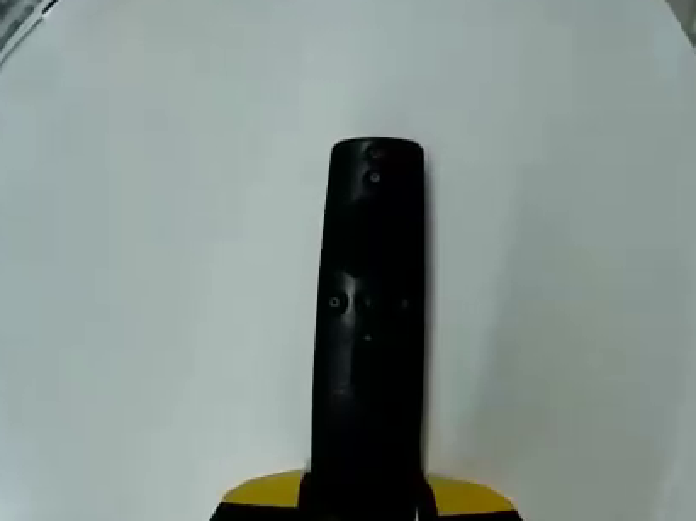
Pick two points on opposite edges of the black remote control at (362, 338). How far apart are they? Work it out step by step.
True size ~ 3.5 cm
Endpoints: (316, 336), (423, 342)
Size in the image = sqrt((423 - 316)**2 + (342 - 336)**2) = 107 px
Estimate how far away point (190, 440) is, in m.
0.13
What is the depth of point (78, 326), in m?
0.14
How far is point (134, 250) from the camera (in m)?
0.14
